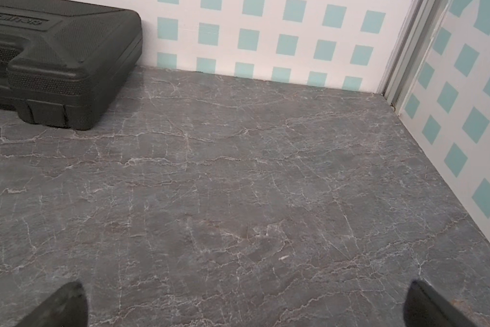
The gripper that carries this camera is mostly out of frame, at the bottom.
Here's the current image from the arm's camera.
How much lateral travel brings the tool tip in line with the black case located at (42, 55)?
A) right by 7.6 inches
B) left by 7.6 inches

B)

Tell me whether the jaws would still fall short of the black case located at (42, 55) once pushed 20 inches along their axis.
A) Yes
B) No

B)

Estimate the vertical offset, in the end effector's frame, from the end-effector axis to the black case located at (42, 55). [inches]

Up by 0.2 inches

